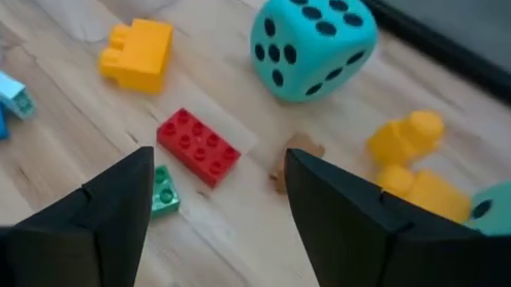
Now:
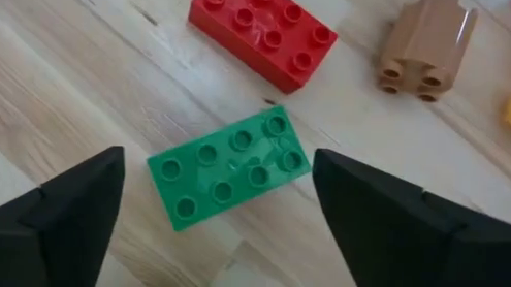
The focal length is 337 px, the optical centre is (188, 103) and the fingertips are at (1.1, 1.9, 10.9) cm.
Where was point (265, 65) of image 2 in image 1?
[197, 168]
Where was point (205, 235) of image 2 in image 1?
[148, 270]
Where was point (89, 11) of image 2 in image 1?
[100, 133]
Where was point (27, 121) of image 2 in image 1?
[50, 191]
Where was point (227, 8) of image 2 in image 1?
[176, 134]
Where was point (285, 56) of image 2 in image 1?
[207, 163]
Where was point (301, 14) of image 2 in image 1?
[218, 140]
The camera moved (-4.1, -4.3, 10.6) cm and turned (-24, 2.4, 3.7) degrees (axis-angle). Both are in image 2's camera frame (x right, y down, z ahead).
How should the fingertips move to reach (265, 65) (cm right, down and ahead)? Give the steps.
Same point in image 1: (197, 168)
Lens distortion: small
Corrected for the turn = (197, 168) rotated by (24, -2.4, -3.7) degrees = (182, 25)
Shift in x = 182 − 265 = -83 px
Pixels from centre = 182 − 188 = -6 px
Depth = (focal length × move right − pixels from centre × move ahead) / shift = (337 × (-4.1) − (-6) × 10.6) / (-83) = (-1381.7 − (-63.6)) / (-83) = -1318.1 / (-83) = 15.9 cm
Right of the camera = (x − centre x) × depth / focal length = (265 − 188) × 15.9 / 337 = 3.6 cm
Down from the camera = (y − centre y) × depth / focal length = (65 − 103) × 15.9 / 337 = -1.8 cm
From the fingertips = (right, down, depth) − fingertips = (3.6, -1.8, 15.9) − (1.1, 1.9, 10.9) = (2.5, -3.7, 5.0) cm
Between the fingers? no
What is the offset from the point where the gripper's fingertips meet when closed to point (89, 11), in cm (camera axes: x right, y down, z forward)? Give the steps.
Same point in image 1: (100, 133)
Lens distortion: small
Corrected for the turn = (100, 133) rotated by (24, -2.4, -3.7) degrees = (77, -6)
Shift in y = -6 − 11 = -17 px
Pixels from centre = -6 − 103 = -109 px
Depth = (focal length × move down − pixels from centre × move ahead) / shift = (337 × (-4.3) − (-109) × 10.6) / (-17) = (-1449.1 − (-1155.4)) / (-17) = -293.7 / (-17) = 17.3 cm
Right of the camera = (x − centre x) × depth / focal length = (89 − 188) × 17.3 / 337 = -5.1 cm
Down from the camera = (y − centre y) × depth / focal length = (11 − 103) × 17.3 / 337 = -4.7 cm
From the fingertips = (right, down, depth) − fingertips = (-5.1, -4.7, 17.3) − (1.1, 1.9, 10.9) = (-6.2, -6.6, 6.4) cm
Between the fingers? no
